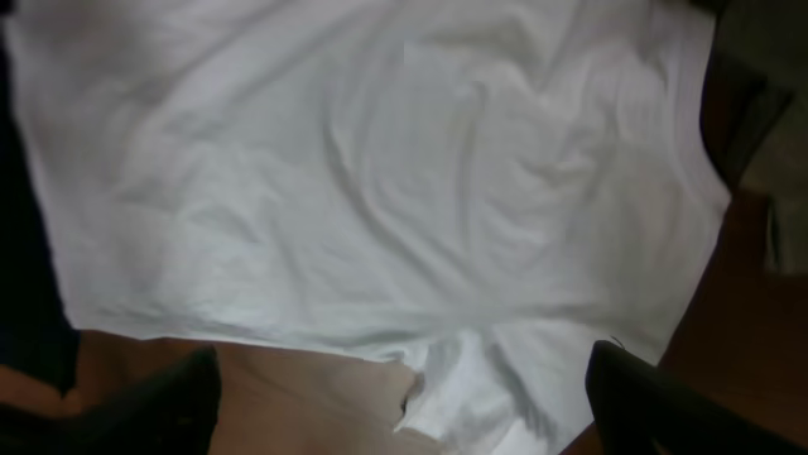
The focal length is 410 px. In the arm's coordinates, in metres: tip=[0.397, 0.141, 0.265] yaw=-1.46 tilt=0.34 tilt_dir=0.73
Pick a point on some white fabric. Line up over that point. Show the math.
White fabric: at (371, 178)
Spot straight below the gripper: (464, 218)
Error right in the picture: about -0.085 m
Error up in the picture: about 0.035 m
Picture right, in the arm's axes = (cos(yaw), sin(yaw)) = (cos(-1.46), sin(-1.46)) = (0.111, -0.994)
Picture up, in the arm's axes = (-sin(yaw), cos(yaw)) = (0.994, 0.111)
Move = error right * picture right + error up * picture up = -0.085 * (0.111, -0.994) + 0.035 * (0.994, 0.111) = (0.025, 0.088) m
New position = tip + move = (0.397, 0.141) + (0.025, 0.088) = (0.422, 0.229) m
Distance to move = sqrt(0.025^2 + 0.088^2) = 0.091 m
Lined up to begin with (within 0.02 m)? 0.091 >= 0.02, so no
